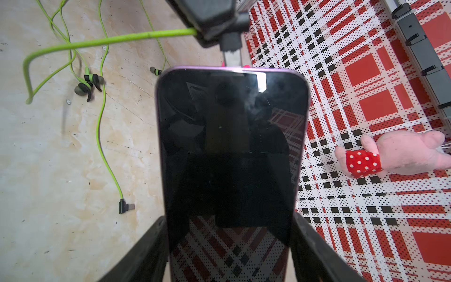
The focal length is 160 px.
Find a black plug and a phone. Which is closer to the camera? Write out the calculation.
Black plug: pixel (124, 207), depth ≈ 24.9 cm
Phone: pixel (232, 114), depth ≈ 7.4 cm
Comparison: 7.4 < 24.9
Closer: phone
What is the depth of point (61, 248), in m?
0.20
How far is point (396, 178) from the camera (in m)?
0.44
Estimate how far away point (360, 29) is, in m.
0.50
